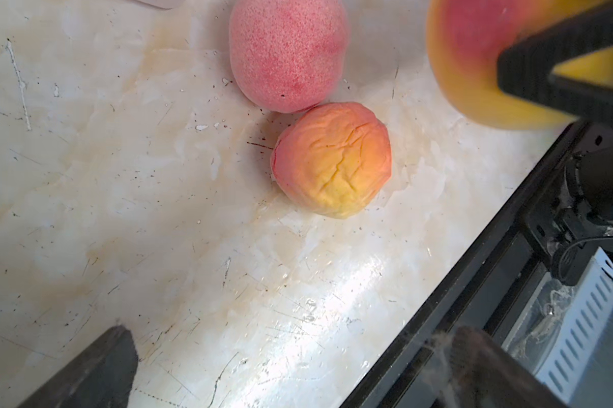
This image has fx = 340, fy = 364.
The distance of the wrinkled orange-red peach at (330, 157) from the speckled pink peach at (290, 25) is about 7.2 cm.
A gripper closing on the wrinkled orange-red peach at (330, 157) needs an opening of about 6.8 cm.
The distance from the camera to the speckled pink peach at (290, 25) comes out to 19.0 cm.
